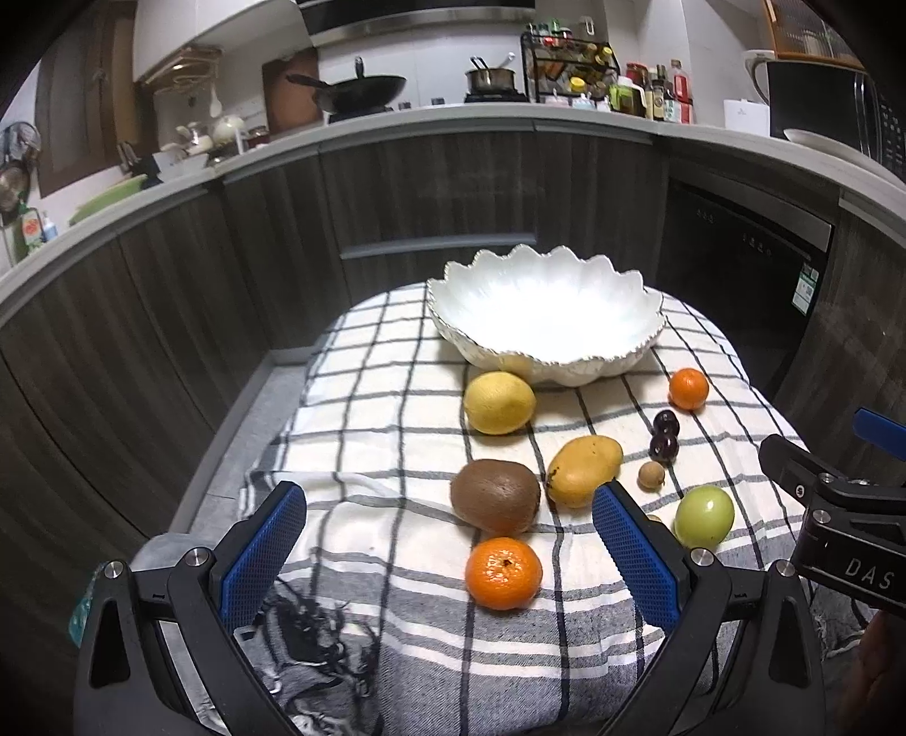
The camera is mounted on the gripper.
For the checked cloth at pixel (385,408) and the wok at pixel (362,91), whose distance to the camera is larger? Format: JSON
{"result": "wok"}

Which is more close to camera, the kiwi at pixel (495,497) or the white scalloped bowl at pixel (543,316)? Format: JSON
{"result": "kiwi"}

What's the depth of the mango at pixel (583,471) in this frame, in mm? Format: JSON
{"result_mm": 231}

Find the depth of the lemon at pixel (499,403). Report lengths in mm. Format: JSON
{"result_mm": 281}

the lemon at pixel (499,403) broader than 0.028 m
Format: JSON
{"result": true}

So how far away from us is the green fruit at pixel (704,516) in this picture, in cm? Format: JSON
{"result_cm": 17.7}

